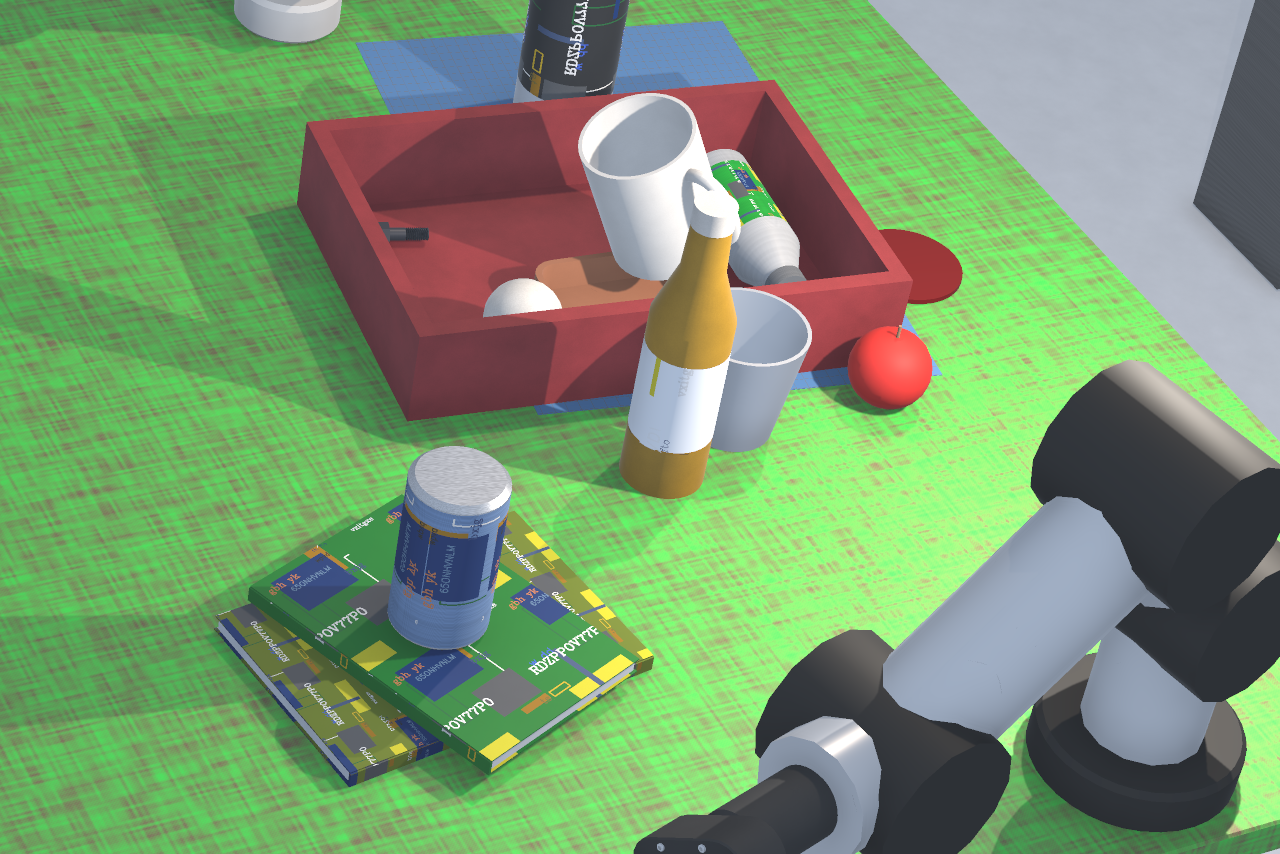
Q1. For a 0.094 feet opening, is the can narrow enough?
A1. no

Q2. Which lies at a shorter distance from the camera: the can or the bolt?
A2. the can

